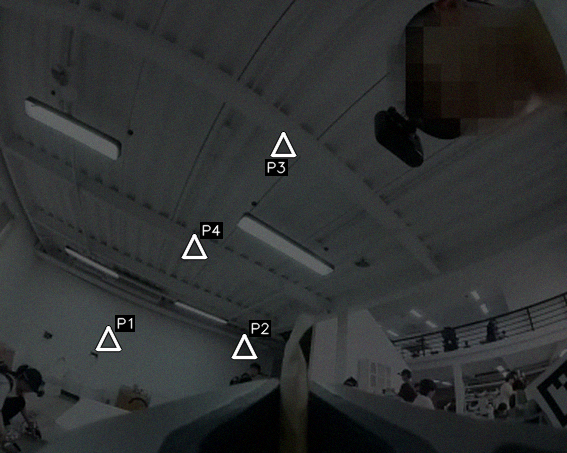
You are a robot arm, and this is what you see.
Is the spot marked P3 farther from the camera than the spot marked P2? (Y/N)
N
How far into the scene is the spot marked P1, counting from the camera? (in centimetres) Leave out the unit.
340
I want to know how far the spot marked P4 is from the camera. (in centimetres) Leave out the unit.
286
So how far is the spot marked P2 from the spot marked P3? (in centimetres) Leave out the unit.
462
